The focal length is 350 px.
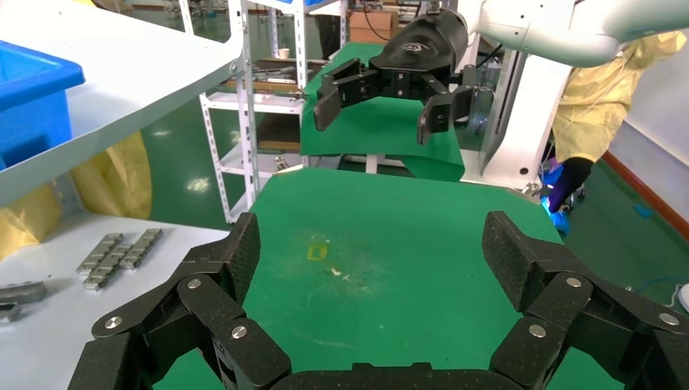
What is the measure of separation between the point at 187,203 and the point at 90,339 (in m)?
1.665

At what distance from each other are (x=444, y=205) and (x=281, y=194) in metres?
0.339

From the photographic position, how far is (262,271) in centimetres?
55.2

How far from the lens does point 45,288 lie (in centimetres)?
64.1

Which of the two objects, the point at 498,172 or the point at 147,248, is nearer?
the point at 147,248

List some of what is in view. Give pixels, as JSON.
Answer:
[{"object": "yellow smock", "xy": [601, 89]}]

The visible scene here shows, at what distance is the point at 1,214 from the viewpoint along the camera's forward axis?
2.316 ft

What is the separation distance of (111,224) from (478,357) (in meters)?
0.817

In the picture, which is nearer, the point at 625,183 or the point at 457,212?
the point at 457,212

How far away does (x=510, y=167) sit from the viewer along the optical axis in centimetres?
201.4

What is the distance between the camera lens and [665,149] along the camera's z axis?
234.3 centimetres

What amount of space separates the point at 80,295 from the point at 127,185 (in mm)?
287

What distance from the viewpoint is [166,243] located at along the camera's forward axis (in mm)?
771

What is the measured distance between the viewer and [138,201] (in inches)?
33.99

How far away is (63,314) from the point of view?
1.982 ft

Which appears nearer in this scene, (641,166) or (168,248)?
(168,248)

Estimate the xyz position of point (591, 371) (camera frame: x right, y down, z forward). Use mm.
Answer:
(306, 214, 435)

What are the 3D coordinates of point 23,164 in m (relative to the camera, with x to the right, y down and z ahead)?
(-0.227, -0.025, 0.247)
